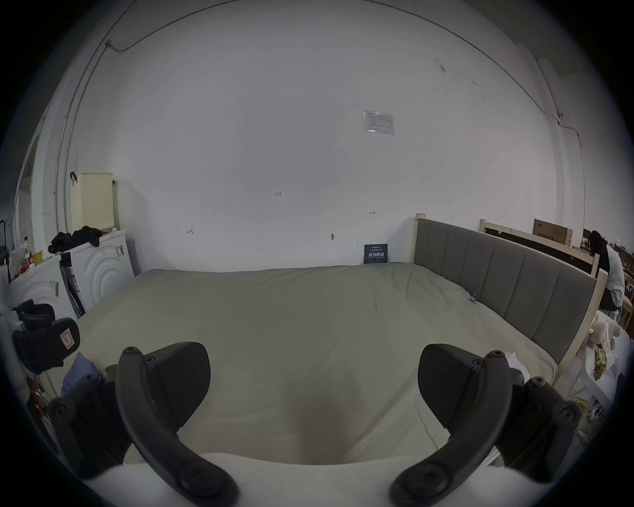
Input: which of the surface at [187, 177] and the surface at [478, 286] does the camera see from farther away
Output: That would be the surface at [187, 177].
Input: In terms of depth, which comes first from the camera: the surface at [212, 310] or the surface at [330, 251]?
Output: The surface at [212, 310] sits closer.
Input: Estimate the camera's range to the surface at [244, 248]. Give it in centimeters.
Output: I'd say 116.9 cm.
Input: how about the surface at [428, 208], is it farther than 200 cm from the camera
Write 1 for yes and 0 for no.
Output: 0
